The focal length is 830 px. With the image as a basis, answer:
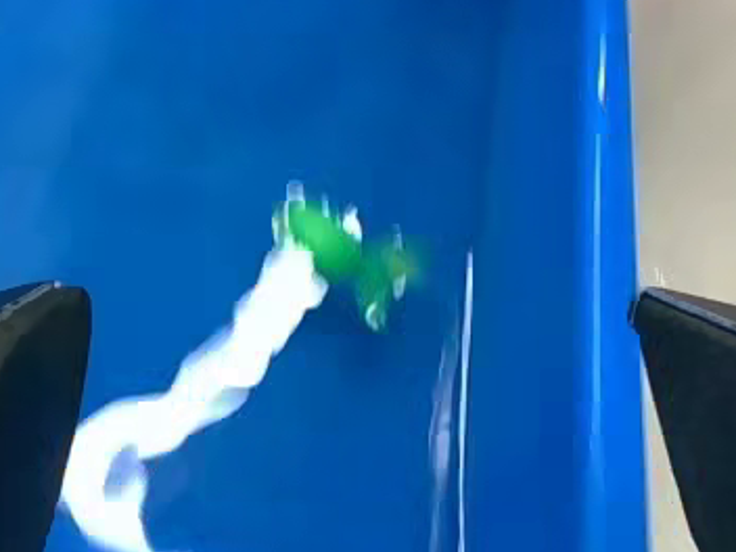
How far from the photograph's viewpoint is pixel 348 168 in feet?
0.670

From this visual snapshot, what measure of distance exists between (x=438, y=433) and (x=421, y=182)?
6.5 cm

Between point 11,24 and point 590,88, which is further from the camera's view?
point 11,24

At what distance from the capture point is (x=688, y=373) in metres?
0.090

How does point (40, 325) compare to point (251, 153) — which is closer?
point (40, 325)

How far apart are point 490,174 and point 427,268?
35mm

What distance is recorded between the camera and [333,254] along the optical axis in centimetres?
17.9

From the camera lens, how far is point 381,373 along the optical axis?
0.176 meters

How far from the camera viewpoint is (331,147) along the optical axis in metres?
0.207

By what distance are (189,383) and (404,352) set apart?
4.6cm

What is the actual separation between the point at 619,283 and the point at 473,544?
0.058 metres

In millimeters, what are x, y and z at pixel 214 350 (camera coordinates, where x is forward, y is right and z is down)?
(171, -33, 16)

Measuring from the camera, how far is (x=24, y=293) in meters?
0.085

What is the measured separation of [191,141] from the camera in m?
0.204

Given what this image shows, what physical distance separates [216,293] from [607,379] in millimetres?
88

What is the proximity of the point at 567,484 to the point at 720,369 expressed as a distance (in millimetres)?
45

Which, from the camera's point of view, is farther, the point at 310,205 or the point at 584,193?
the point at 310,205

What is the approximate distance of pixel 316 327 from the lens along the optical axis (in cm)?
17.7

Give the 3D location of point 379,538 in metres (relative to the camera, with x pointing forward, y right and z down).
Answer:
(0.160, 0.002, 0.051)

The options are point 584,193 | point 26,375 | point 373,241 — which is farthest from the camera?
point 373,241

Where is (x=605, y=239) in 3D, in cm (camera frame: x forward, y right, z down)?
(13.8, 3.9, -0.6)

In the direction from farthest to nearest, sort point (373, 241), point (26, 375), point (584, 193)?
point (373, 241)
point (584, 193)
point (26, 375)

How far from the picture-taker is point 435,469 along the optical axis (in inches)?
6.65
